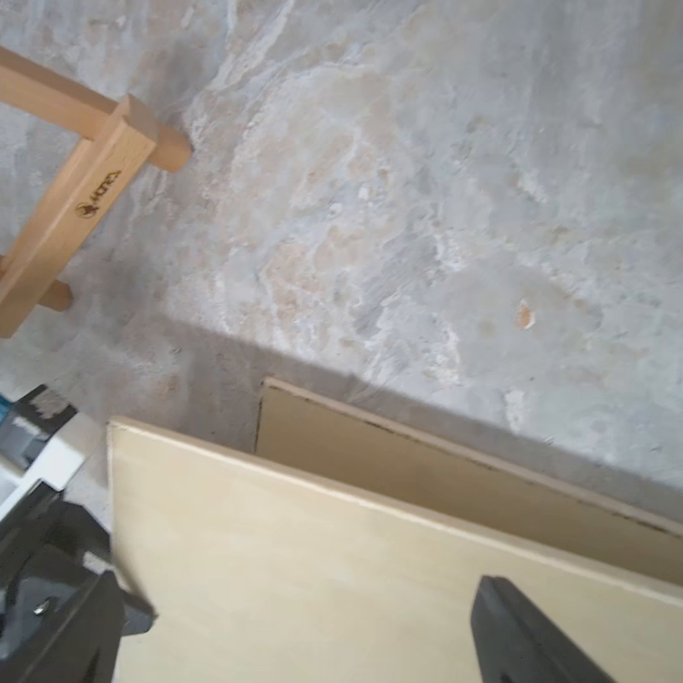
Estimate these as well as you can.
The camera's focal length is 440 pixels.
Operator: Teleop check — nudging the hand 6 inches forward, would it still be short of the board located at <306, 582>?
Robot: No.
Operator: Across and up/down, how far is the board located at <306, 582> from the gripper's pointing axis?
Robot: Right 0.2 inches / down 4.7 inches.
